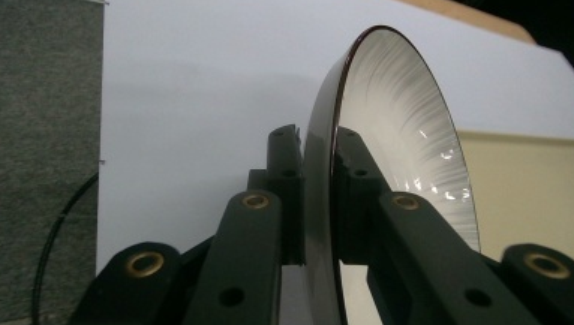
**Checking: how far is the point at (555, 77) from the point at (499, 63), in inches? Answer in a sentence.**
The distance separating the point at (555, 77) and the point at (499, 63) is roughly 7.2 inches.

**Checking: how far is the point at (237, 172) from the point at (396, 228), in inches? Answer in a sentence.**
The distance separating the point at (237, 172) and the point at (396, 228) is roughly 5.8 inches.

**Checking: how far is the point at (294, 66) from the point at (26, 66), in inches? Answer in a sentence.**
The distance separating the point at (294, 66) and the point at (26, 66) is roughly 34.1 inches.

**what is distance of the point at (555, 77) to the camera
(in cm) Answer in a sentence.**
From the lens, the point at (555, 77) is about 59.0 centimetres away.

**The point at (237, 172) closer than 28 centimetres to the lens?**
Yep

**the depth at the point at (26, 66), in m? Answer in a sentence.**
The z-distance from the camera to the point at (26, 66) is 0.815 metres.

